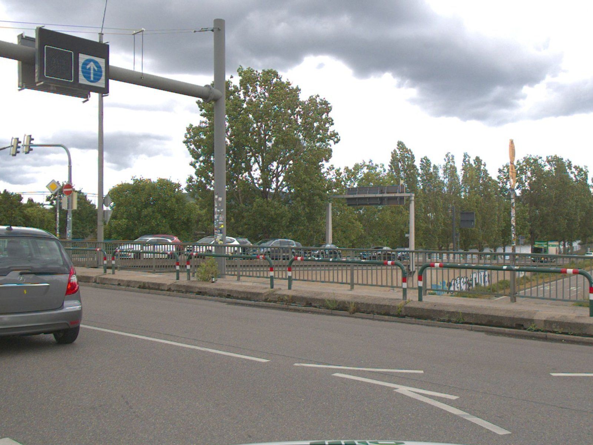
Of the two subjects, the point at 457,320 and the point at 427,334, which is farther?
the point at 457,320

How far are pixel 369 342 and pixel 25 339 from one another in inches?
176

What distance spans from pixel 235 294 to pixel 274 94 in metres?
54.3

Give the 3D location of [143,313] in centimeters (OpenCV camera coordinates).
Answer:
(-304, 172, 1206)

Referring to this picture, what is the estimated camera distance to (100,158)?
3270 centimetres

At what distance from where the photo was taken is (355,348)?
27.0 ft

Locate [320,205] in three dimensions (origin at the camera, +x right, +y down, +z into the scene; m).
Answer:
(2.51, -1.69, 63.70)

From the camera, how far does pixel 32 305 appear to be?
7.06 meters

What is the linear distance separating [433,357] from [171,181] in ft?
157

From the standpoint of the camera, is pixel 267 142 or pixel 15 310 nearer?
pixel 15 310

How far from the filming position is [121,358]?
7.61 m

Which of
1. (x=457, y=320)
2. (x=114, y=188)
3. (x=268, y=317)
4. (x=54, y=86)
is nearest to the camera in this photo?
(x=457, y=320)

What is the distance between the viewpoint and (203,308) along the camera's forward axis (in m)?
12.8

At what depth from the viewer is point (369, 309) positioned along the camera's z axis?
11322mm

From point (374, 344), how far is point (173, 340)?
297 centimetres

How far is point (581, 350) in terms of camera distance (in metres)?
7.99

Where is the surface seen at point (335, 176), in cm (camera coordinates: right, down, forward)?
(517, -586, 7937)

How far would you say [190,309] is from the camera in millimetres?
12820

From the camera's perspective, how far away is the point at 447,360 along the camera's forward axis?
749 cm

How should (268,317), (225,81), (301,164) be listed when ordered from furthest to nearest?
(301,164) > (225,81) > (268,317)

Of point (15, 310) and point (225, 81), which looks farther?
point (225, 81)

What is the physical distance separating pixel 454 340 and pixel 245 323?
149 inches

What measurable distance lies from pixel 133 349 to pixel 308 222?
5784 cm
